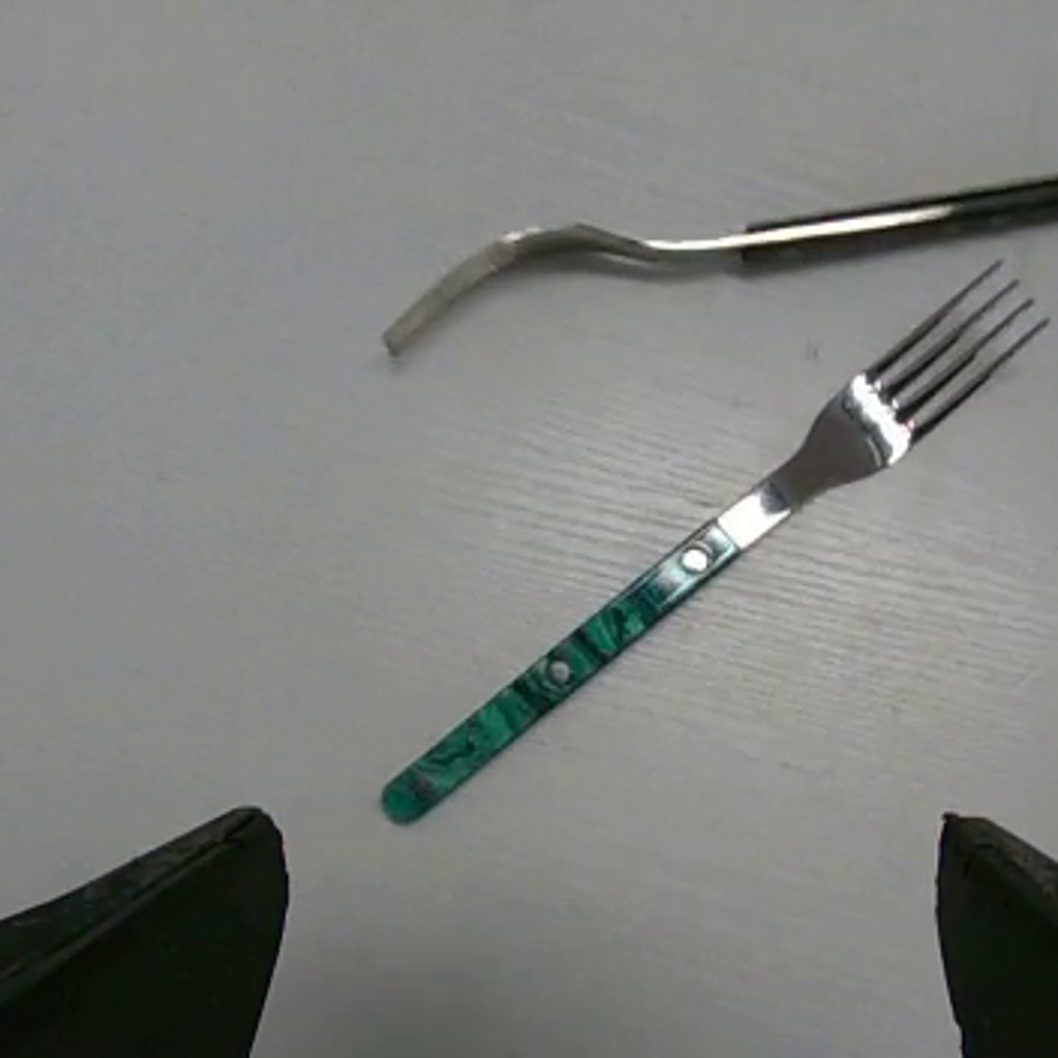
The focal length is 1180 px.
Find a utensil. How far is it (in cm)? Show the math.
Pixel: (894, 404)
Edges: (395, 819), (1021, 298)
Apparent size = √((1021 - 395)² + (819 - 298)²) = 814 px
Real size ≈ 22.3 cm
Distance = focal length × real size / apparent size = 1180 × 22.3 / 814 = 32.3 cm
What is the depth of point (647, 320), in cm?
32.3
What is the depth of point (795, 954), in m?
0.318
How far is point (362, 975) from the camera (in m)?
0.314
